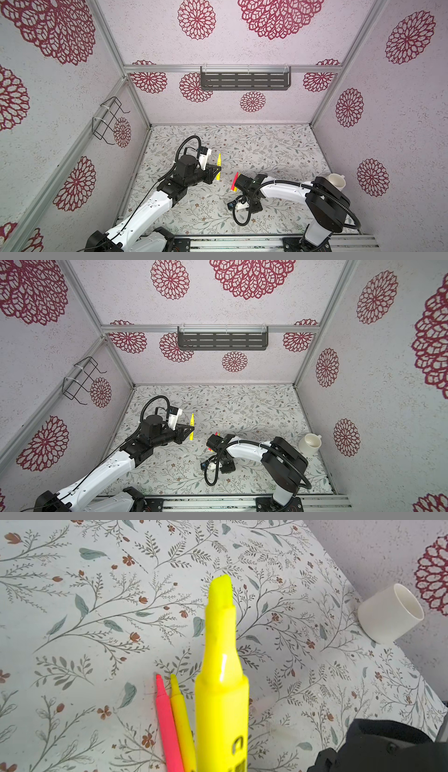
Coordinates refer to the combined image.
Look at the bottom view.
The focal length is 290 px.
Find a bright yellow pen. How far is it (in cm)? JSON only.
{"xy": [221, 729], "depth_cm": 7.6}
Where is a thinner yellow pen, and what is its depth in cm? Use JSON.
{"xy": [182, 729], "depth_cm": 30.3}
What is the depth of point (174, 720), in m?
0.307
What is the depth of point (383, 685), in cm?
53.8
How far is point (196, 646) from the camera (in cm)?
37.7
